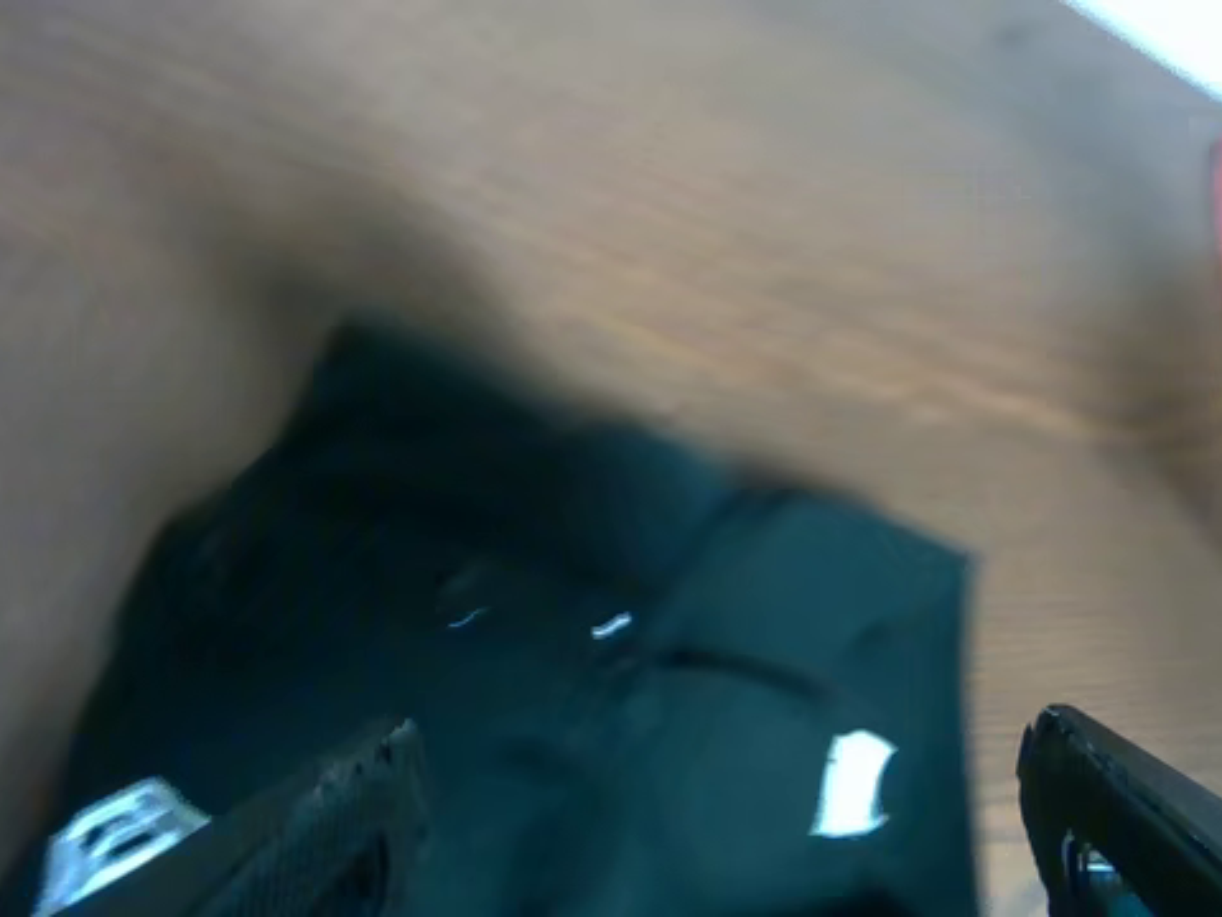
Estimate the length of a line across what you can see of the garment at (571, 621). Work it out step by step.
Physical size ≈ 25.8 cm
Edges: (120, 621), (961, 621)
Size in pixels = 961 - 120 = 841 px
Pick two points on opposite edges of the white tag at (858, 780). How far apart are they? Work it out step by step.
Physical size ≈ 3.3 cm
Edges: (846, 836), (870, 732)
Size in pixels = √((870 - 846)² + (836 - 732)²) = 107 px
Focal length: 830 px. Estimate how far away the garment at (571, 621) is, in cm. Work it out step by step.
Depth = focal length · physical size / size in pixels = 830 · 25.8 / 841 = 25.5 cm
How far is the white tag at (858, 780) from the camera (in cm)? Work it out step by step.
Depth = focal length · physical size / size in pixels = 830 · 3.3 / 107 = 25.6 cm
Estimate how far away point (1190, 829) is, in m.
0.07
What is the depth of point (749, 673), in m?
0.26
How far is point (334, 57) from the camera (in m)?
0.26
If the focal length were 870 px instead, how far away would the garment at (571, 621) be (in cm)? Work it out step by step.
Depth = focal length · physical size / size in pixels = 870 · 25.8 / 841 = 26.7 cm
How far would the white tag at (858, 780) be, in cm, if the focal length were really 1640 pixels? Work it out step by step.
Depth = focal length · physical size / size in pixels = 1640 · 3.3 / 107 = 50.6 cm
